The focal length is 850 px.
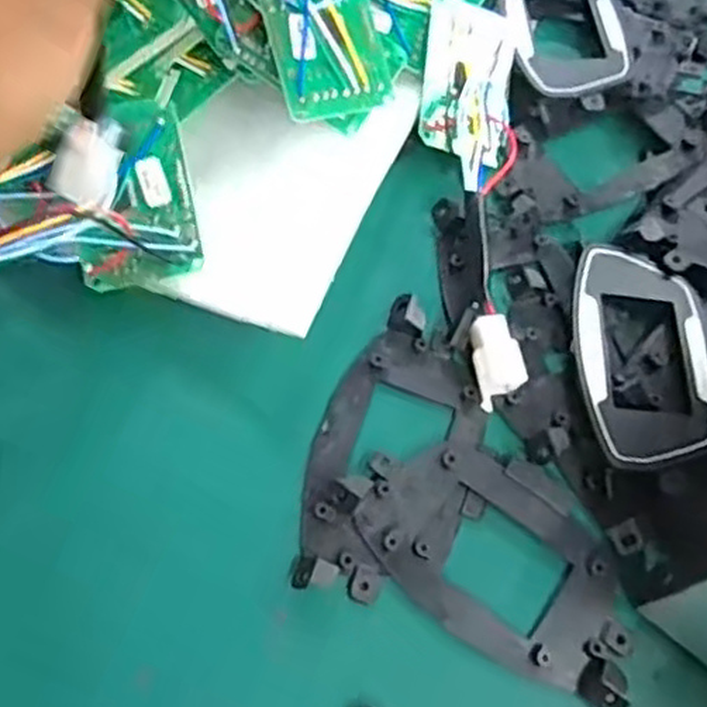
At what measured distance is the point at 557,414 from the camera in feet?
1.163

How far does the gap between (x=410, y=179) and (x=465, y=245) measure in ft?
0.154

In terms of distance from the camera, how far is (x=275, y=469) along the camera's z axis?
1.133ft

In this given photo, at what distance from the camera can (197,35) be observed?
382mm

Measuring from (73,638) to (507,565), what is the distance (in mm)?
166

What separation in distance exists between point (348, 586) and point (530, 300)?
0.150 metres

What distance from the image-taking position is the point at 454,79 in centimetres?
40.2

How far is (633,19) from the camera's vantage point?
1.488 ft

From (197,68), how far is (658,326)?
23.9cm

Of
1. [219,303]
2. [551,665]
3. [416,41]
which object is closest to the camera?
[551,665]

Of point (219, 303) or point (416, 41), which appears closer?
point (219, 303)

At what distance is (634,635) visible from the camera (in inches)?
12.71

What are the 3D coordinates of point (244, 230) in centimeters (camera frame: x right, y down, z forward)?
(-4.7, -5.2, 36.2)

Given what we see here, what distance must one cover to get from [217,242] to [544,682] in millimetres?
213

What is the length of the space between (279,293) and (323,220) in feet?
0.131

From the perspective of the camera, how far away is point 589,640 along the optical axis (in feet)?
1.038

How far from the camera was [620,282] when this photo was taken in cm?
38.0

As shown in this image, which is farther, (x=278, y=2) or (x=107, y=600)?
(x=278, y=2)

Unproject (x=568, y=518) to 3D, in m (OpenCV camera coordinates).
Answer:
(0.084, 0.065, 0.338)

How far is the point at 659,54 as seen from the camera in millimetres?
443

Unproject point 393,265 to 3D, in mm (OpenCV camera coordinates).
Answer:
(18, -40, 385)

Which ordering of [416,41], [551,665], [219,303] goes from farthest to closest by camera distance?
[416,41]
[219,303]
[551,665]

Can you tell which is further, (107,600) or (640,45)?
(640,45)
